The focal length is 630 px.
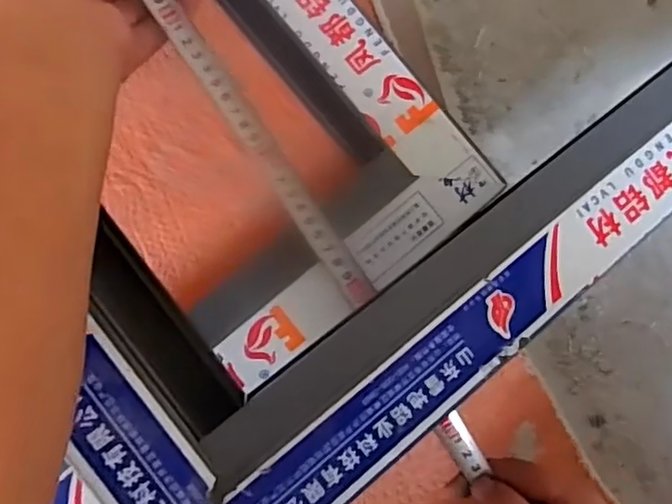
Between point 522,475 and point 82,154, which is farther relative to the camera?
point 522,475

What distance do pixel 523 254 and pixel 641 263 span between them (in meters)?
0.20

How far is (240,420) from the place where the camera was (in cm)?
30.7

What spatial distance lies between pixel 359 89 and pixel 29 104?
0.18m

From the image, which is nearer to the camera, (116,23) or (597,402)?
(116,23)

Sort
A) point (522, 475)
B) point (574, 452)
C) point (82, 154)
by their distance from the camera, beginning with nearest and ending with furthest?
point (82, 154) → point (522, 475) → point (574, 452)

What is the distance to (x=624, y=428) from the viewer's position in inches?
18.32

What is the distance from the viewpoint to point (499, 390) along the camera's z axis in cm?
45.4

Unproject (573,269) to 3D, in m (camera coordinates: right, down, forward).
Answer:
(0.126, 0.009, 0.321)

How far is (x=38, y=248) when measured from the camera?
240mm

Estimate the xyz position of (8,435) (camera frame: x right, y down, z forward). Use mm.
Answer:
(-96, 54, 215)

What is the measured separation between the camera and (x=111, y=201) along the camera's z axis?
47.8 centimetres

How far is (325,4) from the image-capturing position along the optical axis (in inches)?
15.18

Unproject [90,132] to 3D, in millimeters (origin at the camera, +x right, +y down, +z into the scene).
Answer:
(-102, -52, 286)

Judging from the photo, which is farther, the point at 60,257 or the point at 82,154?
the point at 82,154

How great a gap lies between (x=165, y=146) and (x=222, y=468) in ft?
0.84

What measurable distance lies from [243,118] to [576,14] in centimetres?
27.0

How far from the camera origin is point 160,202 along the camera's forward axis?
0.47 m

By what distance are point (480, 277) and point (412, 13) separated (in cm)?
24.3

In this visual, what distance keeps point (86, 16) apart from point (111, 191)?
0.642 ft

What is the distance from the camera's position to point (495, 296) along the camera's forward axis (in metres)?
0.32

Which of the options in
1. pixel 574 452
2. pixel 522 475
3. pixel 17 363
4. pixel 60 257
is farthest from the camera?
pixel 574 452

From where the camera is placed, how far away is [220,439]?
0.30m
